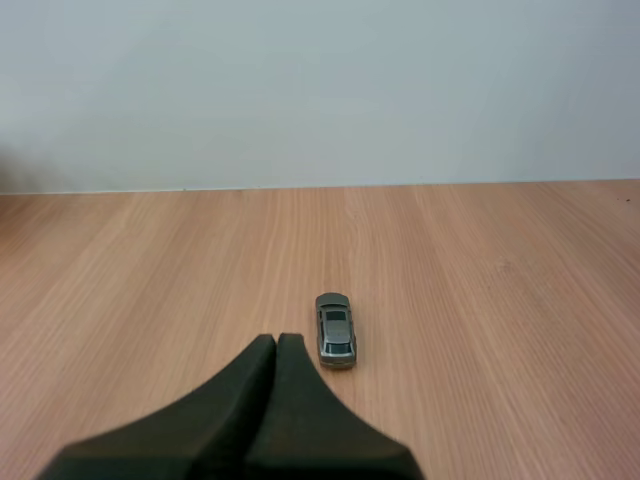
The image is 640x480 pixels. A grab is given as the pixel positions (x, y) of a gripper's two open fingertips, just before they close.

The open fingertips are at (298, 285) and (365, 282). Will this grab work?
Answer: No

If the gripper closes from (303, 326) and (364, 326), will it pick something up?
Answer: Yes

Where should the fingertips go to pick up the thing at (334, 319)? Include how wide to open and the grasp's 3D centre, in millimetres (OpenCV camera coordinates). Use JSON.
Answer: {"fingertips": [[303, 333], [367, 329]], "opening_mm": 47, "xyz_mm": [10, 64, 284]}

